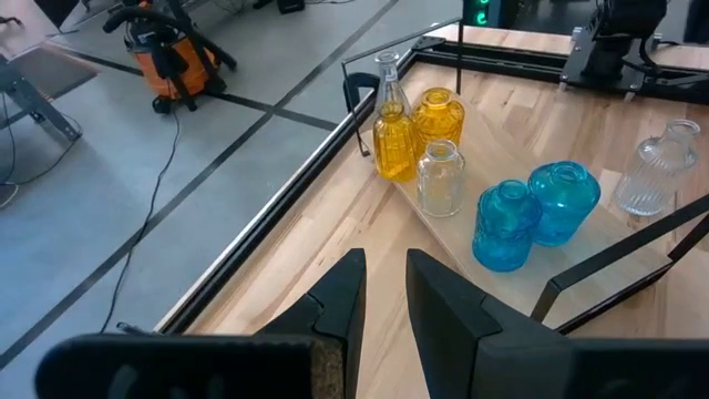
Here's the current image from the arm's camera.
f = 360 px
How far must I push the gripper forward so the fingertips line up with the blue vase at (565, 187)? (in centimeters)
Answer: 24.9 cm
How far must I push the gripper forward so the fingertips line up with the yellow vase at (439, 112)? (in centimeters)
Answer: 39.5 cm
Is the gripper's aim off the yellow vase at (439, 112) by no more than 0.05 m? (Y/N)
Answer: N
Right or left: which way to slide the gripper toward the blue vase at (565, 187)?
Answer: right
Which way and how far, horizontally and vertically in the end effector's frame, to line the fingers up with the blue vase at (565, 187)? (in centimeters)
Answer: 20.0 cm right and 5.4 cm down
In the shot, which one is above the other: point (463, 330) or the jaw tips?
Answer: the jaw tips
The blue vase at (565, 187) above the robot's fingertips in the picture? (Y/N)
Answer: Y
